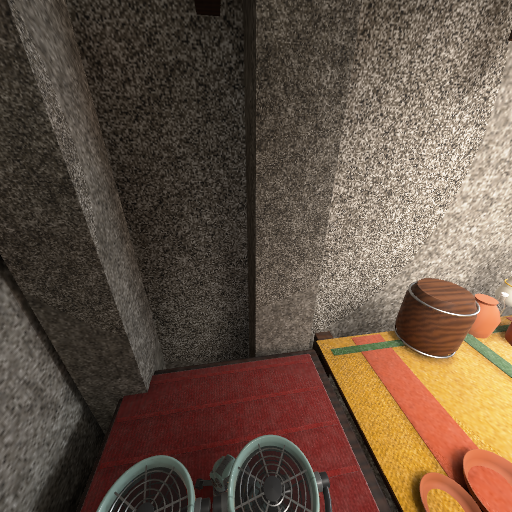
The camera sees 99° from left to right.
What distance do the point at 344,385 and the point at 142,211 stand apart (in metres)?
1.63

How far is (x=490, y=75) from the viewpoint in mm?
1402

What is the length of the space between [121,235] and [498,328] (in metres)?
2.59

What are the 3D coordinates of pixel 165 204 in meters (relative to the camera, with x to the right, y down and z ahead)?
(-0.595, -0.339, 1.438)

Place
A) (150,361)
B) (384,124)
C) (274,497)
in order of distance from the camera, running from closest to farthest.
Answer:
(274,497) < (150,361) < (384,124)

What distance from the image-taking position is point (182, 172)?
4.494 ft

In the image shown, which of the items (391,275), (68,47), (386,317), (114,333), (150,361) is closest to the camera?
(68,47)

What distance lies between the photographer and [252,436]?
3.447 ft

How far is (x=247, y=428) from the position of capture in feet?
3.56

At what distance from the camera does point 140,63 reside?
3.664 feet

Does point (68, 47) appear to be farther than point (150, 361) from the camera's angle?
No

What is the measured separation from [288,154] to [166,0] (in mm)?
952

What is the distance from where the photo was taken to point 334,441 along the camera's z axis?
3.407ft

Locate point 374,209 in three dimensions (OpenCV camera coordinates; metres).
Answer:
(0.919, -0.361, 1.696)

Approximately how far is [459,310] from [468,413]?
51.2cm

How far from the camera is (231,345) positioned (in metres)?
2.10

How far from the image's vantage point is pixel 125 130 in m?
1.23

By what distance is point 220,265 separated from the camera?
1701mm

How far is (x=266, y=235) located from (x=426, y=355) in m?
1.29

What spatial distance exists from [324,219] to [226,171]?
0.71 m

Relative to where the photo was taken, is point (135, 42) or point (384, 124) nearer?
point (135, 42)

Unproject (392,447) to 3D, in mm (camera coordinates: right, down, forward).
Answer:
(616, 865, 988)

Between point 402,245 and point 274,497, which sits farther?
point 402,245
